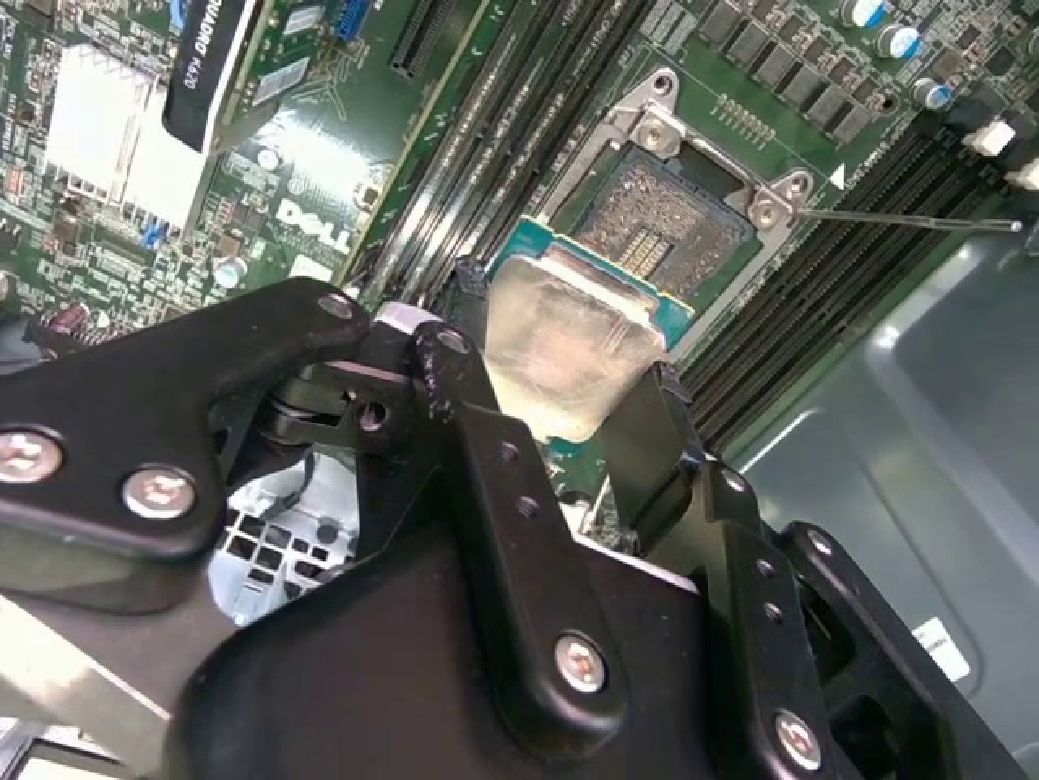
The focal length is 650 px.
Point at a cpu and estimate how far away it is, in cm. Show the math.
Position in the image: (572, 325)
Edge pixels: (489, 291), (632, 384)
Size in pixels = √((632 - 489)² + (384 - 291)²) = 171 px
Actual size ≈ 4.1 cm
Depth = focal length · actual size / size in pixels = 650 · 4.1 / 171 = 15.6 cm
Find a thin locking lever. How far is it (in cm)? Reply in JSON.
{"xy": [909, 220], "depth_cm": 20.6}
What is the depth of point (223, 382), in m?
0.078
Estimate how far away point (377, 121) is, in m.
0.199
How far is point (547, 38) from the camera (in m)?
0.183
